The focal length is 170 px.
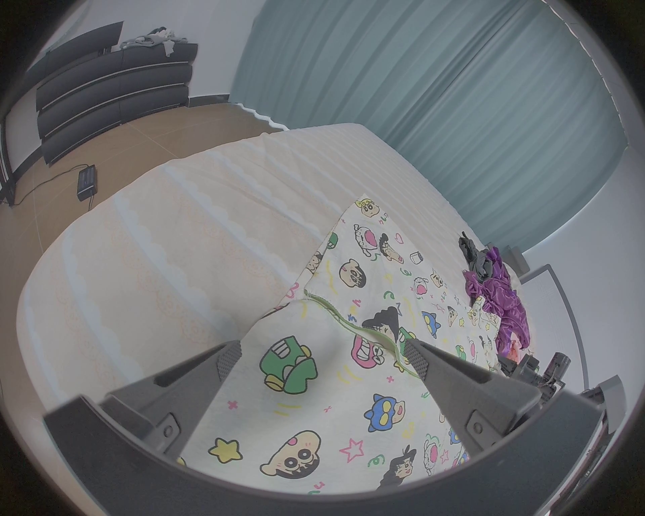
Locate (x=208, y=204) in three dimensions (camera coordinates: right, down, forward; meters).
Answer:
(-0.130, -0.062, 0.174)

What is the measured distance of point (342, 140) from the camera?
1.717ft

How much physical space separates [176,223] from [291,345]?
0.164 meters

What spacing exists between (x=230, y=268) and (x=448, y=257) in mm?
530

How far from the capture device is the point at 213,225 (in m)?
0.164

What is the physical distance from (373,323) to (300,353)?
87mm

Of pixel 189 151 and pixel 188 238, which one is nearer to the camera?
pixel 188 238

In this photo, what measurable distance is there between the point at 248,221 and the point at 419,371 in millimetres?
204

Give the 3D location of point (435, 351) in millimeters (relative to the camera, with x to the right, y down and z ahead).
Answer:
(53, 43, 65)

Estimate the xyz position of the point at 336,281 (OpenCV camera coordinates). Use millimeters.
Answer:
(16, 27, 193)

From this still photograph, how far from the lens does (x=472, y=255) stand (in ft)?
1.726

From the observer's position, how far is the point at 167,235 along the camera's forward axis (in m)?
0.134

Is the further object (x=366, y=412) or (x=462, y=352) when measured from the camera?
(x=462, y=352)

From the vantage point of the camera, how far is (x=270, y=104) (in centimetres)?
125.5

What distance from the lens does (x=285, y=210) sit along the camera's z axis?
0.226m

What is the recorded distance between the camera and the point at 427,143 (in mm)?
1028

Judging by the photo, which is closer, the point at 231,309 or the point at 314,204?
the point at 231,309

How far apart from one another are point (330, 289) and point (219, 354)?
129 millimetres

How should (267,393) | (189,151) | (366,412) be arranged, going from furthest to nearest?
(189,151) > (366,412) > (267,393)

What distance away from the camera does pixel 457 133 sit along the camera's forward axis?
2.895 ft

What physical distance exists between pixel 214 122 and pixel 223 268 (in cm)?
157.2

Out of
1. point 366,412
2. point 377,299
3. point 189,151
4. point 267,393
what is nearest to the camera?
point 267,393

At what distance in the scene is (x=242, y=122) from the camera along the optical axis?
1.179 m
